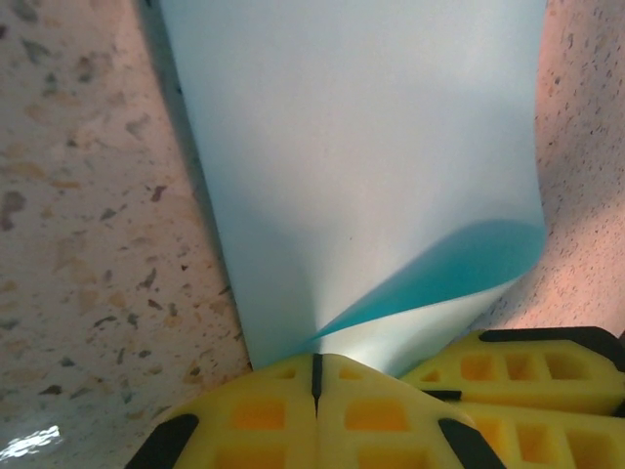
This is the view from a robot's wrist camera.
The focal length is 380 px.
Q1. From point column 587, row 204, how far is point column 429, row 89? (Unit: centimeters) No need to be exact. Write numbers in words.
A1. Fourteen centimetres.

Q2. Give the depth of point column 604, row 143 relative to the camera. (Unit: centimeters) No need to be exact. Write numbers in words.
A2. Sixteen centimetres.

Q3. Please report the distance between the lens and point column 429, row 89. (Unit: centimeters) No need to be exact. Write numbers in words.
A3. Eight centimetres.

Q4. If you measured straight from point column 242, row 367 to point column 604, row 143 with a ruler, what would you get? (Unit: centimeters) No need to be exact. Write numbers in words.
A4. Seventeen centimetres.

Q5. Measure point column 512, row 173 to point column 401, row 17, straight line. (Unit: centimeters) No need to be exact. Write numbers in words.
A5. Seven centimetres.

